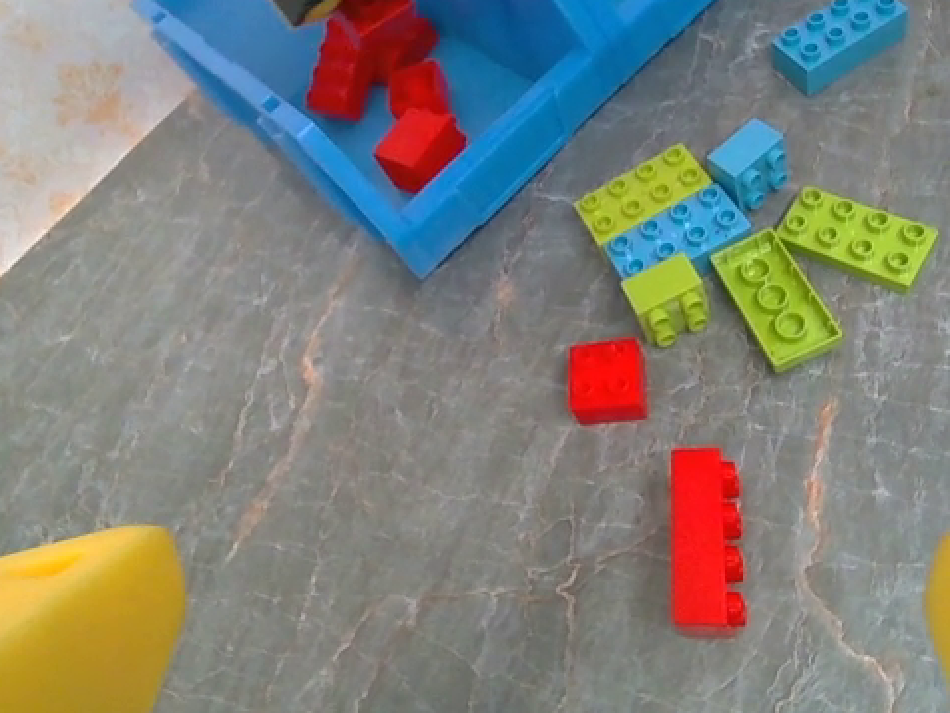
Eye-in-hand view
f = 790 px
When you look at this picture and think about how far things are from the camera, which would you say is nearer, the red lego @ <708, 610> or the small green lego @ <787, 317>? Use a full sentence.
Depth-wise, of the red lego @ <708, 610> and the small green lego @ <787, 317>, the nearer is the red lego.

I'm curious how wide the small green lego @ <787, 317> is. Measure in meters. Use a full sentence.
A gripper closing on the small green lego @ <787, 317> needs an opening of about 0.032 meters.

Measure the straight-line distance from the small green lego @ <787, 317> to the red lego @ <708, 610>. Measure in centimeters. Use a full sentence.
The 3D distance between the small green lego @ <787, 317> and the red lego @ <708, 610> comes to 13.2 centimeters.

